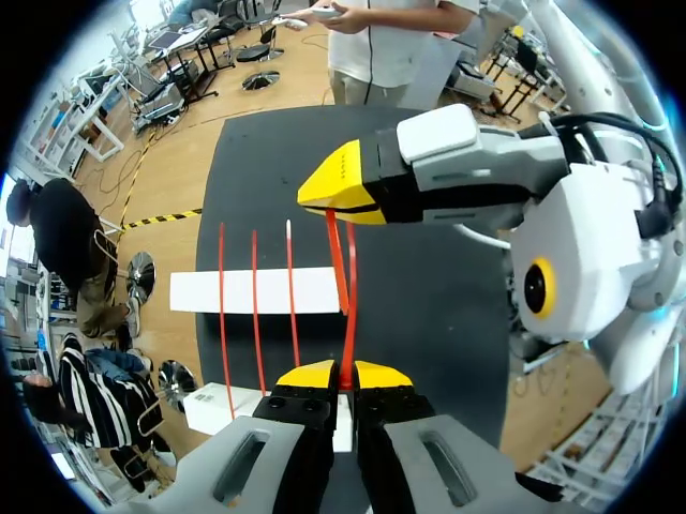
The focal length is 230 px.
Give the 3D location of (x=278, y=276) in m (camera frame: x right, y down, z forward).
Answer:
(-0.097, 0.017, 0.304)

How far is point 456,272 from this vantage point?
1.439 ft

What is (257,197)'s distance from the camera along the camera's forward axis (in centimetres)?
44.1

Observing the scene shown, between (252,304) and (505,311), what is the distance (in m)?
0.521

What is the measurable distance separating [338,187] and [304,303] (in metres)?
0.227

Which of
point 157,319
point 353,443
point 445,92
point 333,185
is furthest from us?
point 445,92

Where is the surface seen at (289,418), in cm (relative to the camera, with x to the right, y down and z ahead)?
(-1.8, 4.6, 5.6)

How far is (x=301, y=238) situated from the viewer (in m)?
0.430

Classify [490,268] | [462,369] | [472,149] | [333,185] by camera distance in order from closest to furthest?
[472,149] < [333,185] < [462,369] < [490,268]

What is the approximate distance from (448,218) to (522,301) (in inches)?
2.45

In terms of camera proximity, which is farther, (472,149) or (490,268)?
(490,268)

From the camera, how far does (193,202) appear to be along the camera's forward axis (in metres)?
1.234

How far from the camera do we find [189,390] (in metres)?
0.981

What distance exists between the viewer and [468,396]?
387 mm

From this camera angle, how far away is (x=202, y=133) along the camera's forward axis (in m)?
1.354

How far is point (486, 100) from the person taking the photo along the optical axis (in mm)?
1498

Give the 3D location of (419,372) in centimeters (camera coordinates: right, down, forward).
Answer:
(14.0, 21.1, 39.5)

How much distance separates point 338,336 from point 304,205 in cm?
32.0

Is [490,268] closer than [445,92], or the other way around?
[490,268]

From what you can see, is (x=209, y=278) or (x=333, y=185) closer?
(x=333, y=185)

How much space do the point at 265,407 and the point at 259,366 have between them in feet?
0.821

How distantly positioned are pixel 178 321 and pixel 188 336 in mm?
116

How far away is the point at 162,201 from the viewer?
1219 mm
